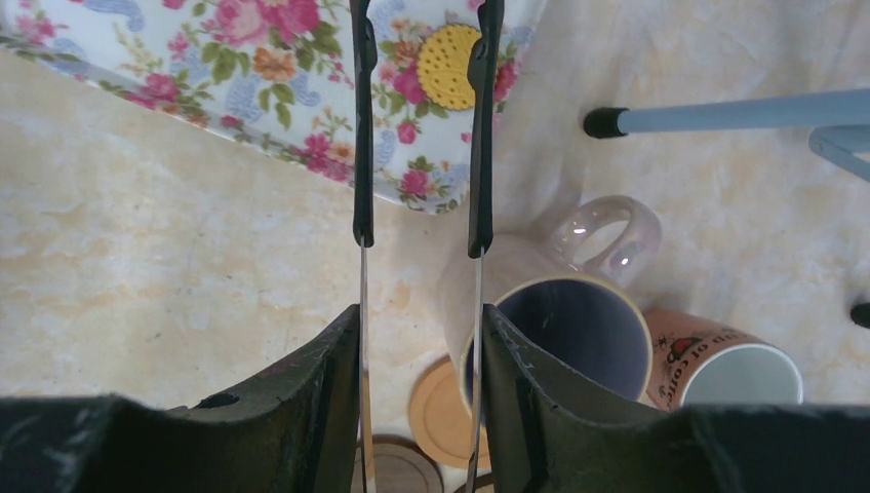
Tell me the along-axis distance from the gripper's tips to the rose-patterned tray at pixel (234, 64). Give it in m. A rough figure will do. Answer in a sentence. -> Along the gripper's pointing direction, the rose-patterned tray lies ahead of the fingertips by 0.17 m.
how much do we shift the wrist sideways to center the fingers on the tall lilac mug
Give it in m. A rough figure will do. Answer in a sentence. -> The lateral offset of the tall lilac mug from the gripper fingertips is 0.08 m to the right.
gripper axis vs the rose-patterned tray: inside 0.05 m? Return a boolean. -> False
